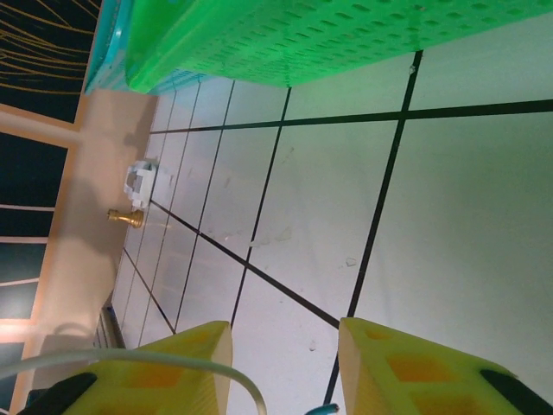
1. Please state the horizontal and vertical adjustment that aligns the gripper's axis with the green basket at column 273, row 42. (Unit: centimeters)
Left by 0.3 cm; up by 7.2 cm
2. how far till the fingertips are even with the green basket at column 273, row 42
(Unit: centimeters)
8.2 cm
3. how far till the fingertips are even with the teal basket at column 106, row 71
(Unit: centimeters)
23.5 cm
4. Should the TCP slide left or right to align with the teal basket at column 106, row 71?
Left
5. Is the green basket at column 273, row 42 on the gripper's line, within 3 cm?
No
